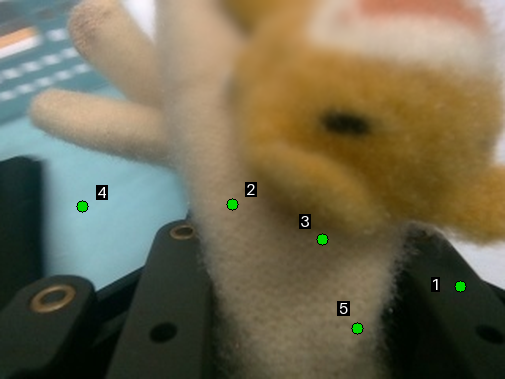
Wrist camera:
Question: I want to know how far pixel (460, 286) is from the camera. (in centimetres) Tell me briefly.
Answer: Somewhere near 6.3 centimeters.

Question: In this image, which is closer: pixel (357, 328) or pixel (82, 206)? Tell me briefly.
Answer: Pixel (357, 328), it seems.

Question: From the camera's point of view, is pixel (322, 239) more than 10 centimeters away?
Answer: no

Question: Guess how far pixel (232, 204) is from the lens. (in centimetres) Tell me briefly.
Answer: Roughly 6.8 centimeters.

